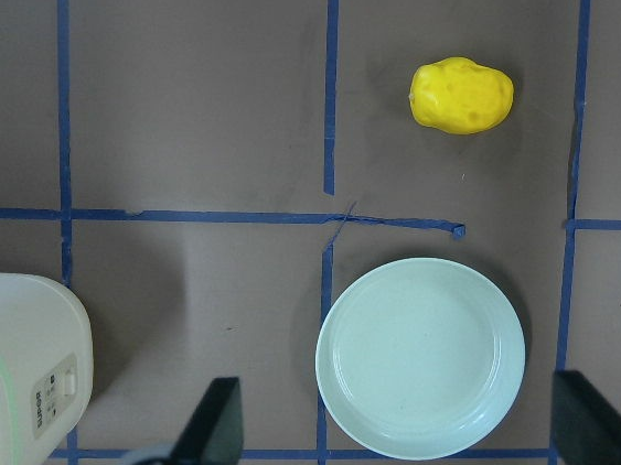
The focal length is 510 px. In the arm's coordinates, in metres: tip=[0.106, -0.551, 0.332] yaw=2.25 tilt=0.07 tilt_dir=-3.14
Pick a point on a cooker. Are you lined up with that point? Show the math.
Cooker: pixel (39, 366)
Going straight down, the gripper lands at: (355, 246)
Offset right in the picture ≈ -0.241 m
Offset up in the picture ≈ -0.070 m
Picture right, in the arm's axes = (cos(yaw), sin(yaw)) = (cos(2.25), sin(2.25)) = (-0.628, 0.778)
Picture up, in the arm's axes = (-sin(yaw), cos(yaw)) = (-0.778, -0.628)
Move = offset right × picture right + offset up × picture up = -0.241 × (-0.628, 0.778) + (-0.070) × (-0.778, -0.628) = (0.206, -0.144) m
Goal = tip + move = (0.106, -0.551) + (0.206, -0.144) = (0.312, -0.695) m
Distance to move = √(0.206² + (-0.144)²) = 0.251 m
Lined up (within 0.02 m)? 0.251 ≥ 0.02, so no
